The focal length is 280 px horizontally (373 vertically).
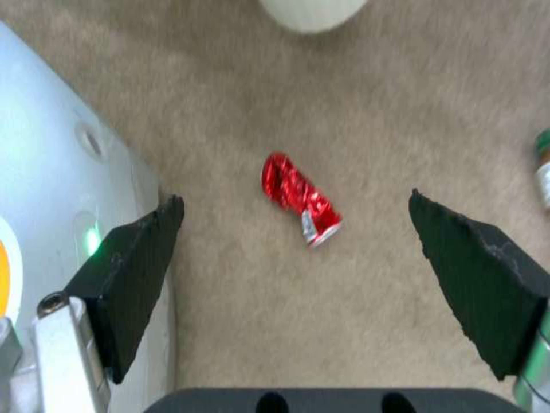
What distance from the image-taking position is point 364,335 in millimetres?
371

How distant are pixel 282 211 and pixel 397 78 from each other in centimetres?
25.3

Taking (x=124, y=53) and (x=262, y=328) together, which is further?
(x=124, y=53)

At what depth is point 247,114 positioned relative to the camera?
455 mm

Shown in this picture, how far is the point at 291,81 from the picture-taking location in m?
0.466

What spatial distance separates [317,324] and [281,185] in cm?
15.2

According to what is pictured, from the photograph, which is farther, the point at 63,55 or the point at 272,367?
the point at 63,55

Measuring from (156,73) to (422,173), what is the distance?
18.03 inches

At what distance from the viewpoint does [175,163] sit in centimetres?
44.5

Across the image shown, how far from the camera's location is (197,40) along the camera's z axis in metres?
0.498

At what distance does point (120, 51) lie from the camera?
1.682ft

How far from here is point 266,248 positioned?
1.337 feet

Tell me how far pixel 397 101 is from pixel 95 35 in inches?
21.78

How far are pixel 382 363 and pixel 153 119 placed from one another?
0.447 meters

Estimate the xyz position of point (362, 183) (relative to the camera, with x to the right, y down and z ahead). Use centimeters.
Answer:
(13.2, -2.6, 42.0)

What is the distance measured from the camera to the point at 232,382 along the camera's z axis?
1.258 ft

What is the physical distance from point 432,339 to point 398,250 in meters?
0.095

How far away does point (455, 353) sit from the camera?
35.5 cm

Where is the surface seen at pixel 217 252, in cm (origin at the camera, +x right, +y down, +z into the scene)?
(-8.4, 5.0, 41.2)

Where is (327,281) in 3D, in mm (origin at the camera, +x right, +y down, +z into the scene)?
(73, 78, 393)
